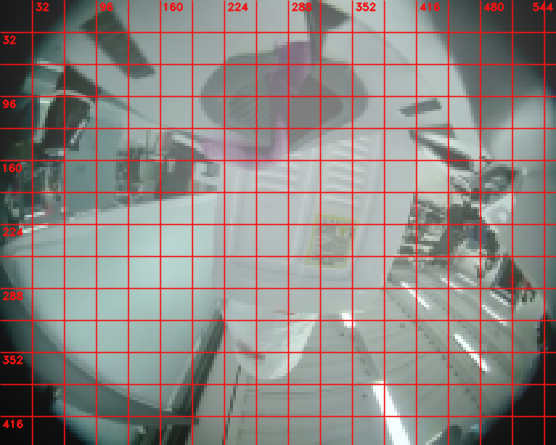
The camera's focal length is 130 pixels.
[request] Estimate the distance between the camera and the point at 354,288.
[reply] 0.170 m
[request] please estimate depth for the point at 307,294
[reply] 0.172 m
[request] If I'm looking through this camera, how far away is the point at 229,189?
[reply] 0.146 m
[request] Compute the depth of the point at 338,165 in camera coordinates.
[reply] 0.138 m
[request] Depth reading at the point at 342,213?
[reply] 0.148 m
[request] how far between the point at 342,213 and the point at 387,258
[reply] 0.109 m
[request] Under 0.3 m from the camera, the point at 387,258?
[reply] Yes
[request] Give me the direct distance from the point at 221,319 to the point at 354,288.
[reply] 2.112 m
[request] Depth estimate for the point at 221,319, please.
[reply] 1.517 m
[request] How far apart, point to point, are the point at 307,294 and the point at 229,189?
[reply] 0.176 m
